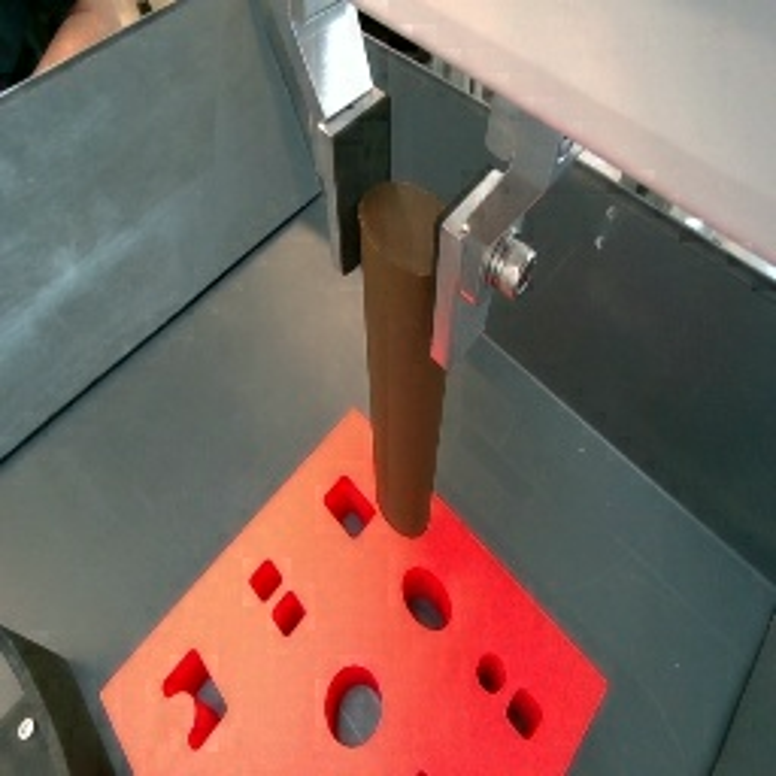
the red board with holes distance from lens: 308 mm
